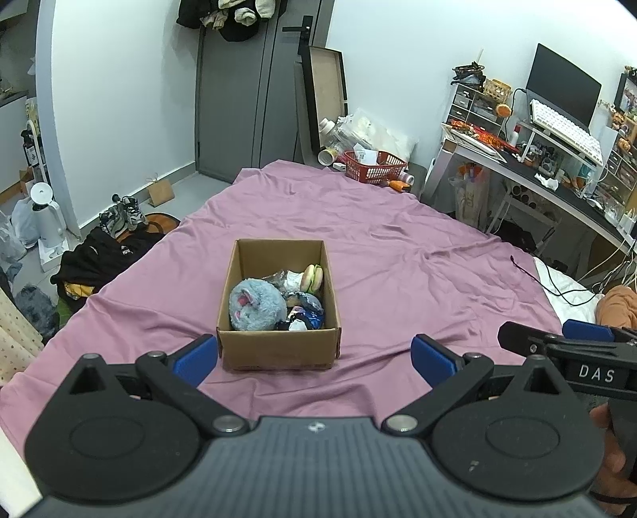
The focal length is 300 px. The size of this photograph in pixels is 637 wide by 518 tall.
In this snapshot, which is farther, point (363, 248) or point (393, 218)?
point (393, 218)

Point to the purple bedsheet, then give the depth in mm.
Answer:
[398,259], 634 mm

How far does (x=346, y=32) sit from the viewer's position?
1023 millimetres

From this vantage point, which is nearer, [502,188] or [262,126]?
[502,188]

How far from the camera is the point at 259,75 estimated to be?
1294 millimetres

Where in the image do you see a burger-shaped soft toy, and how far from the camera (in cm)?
(313, 278), 46.4 cm

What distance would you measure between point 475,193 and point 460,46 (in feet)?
2.074

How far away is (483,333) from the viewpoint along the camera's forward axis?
507mm

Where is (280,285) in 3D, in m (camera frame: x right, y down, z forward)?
(-0.059, 0.033, 0.495)

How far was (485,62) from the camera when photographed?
84.1 cm

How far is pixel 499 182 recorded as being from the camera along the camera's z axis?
3.492 ft

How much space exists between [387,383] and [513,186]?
102.0 cm

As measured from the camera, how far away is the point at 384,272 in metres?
0.598

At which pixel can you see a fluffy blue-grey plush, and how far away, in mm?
(256, 305), 410 mm

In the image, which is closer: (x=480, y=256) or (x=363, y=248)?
(x=363, y=248)

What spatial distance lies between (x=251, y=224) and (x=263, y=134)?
3.423ft

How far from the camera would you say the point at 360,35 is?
1.010 m

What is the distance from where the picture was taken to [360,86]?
1168mm

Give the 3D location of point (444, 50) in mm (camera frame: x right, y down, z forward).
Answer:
(530, -883, 899)

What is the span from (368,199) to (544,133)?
0.727m

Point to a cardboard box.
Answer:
(278, 351)

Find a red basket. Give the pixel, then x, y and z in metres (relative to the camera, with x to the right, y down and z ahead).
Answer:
(374, 170), at (0.192, -0.308, 0.921)

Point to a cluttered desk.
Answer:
(557,175)
